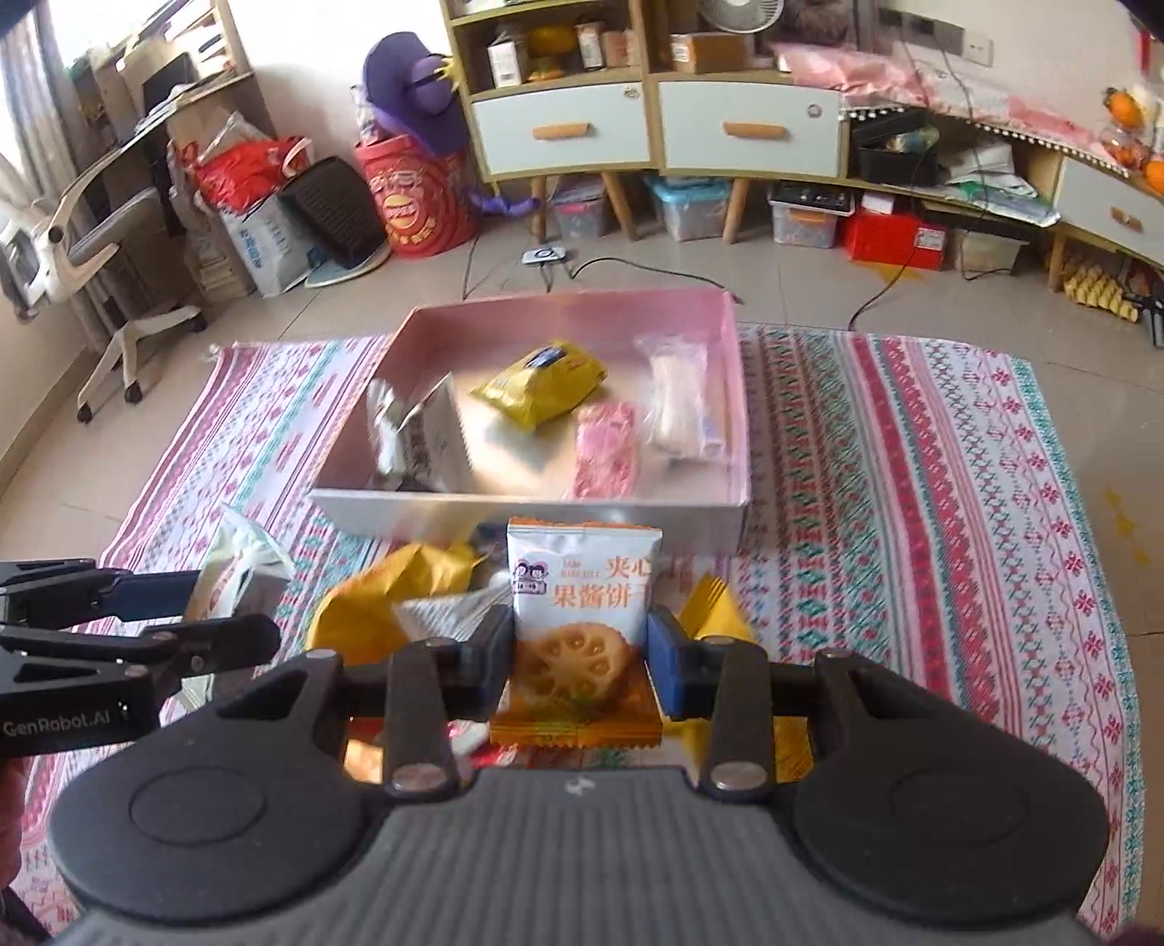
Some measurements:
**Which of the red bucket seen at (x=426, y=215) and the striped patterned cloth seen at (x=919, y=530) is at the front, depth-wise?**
The striped patterned cloth.

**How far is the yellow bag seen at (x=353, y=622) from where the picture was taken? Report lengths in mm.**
About 245 mm.

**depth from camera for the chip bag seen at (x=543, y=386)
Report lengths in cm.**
About 34.9 cm.

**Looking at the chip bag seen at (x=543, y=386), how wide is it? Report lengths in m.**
About 0.047 m.

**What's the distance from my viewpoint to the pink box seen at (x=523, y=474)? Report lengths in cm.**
About 34.0 cm.

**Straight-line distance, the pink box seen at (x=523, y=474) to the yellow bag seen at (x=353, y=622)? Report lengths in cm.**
About 14.3 cm.

